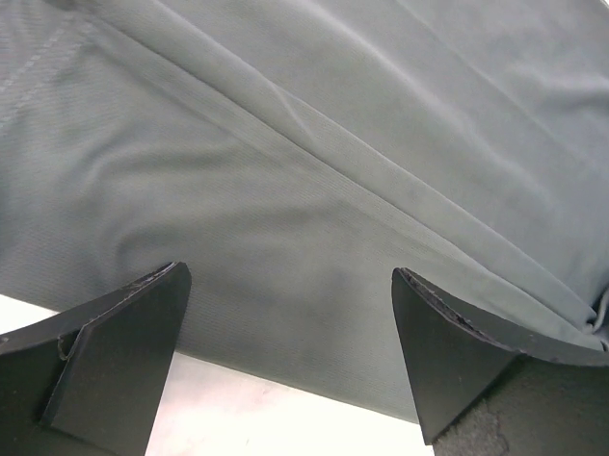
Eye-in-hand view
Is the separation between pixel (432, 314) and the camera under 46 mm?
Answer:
nope
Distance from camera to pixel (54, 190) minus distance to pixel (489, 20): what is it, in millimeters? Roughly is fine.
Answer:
Something like -97 mm.
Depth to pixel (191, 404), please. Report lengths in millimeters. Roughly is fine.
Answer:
The camera is 157 mm from pixel (191, 404).
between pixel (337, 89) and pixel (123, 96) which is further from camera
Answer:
Pixel (337, 89) is the more distant one.
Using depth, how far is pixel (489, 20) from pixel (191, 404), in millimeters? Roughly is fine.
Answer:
The distance is about 264 mm.
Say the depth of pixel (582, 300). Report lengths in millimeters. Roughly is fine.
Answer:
270 mm, roughly.
